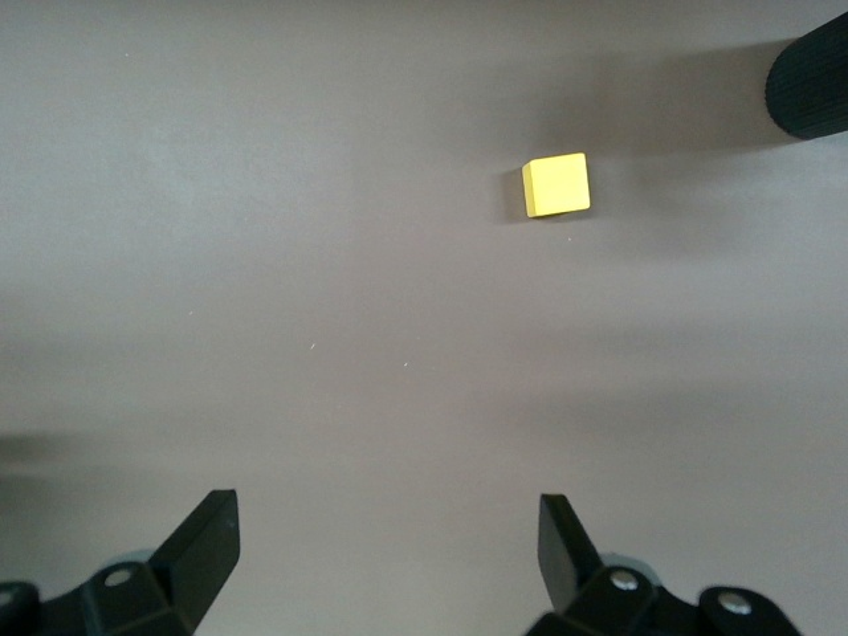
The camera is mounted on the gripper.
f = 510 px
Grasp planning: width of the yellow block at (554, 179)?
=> roughly 5.5 centimeters
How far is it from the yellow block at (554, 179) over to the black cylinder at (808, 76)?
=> roughly 22.3 centimeters
